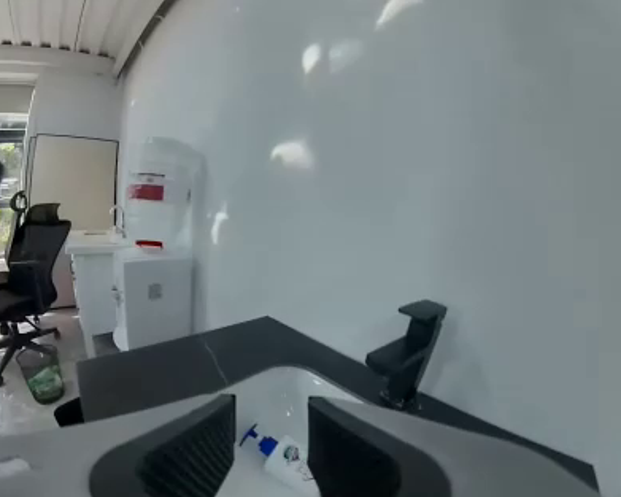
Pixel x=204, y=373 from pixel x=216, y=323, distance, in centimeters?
50.4
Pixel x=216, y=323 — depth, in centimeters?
81.7
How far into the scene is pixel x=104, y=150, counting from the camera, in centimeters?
190.1
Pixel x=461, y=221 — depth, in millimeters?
382
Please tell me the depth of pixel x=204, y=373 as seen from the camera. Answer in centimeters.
34.7
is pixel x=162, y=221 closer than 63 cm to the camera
no
